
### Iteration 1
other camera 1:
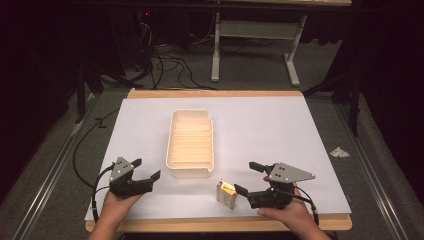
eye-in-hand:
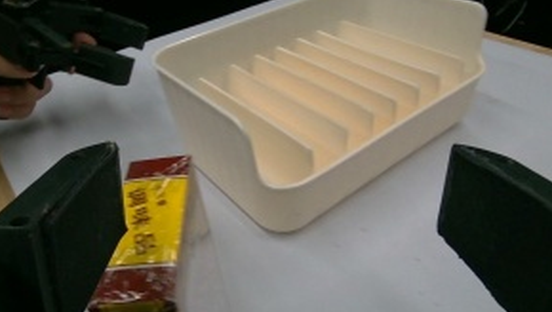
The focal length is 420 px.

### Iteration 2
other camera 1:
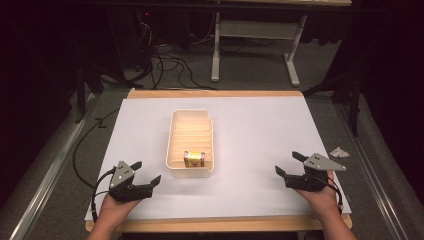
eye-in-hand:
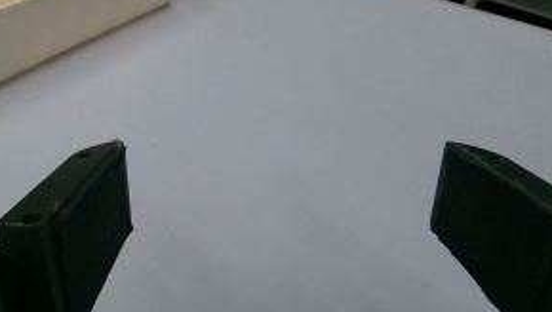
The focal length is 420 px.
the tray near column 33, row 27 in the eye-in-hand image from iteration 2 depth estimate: 248 mm
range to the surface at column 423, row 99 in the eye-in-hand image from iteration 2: 282 mm
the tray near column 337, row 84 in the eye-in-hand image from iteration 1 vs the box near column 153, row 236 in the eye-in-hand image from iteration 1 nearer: the box
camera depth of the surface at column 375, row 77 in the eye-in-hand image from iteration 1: 313 mm
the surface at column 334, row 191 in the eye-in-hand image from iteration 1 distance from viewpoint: 269 mm
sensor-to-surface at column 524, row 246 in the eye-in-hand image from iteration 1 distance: 78 mm
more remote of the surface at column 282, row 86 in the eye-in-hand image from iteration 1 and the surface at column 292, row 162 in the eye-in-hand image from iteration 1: the surface at column 282, row 86 in the eye-in-hand image from iteration 1
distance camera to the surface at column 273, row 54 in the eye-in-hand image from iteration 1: 354 mm
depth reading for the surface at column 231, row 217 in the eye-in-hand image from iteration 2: 200 mm
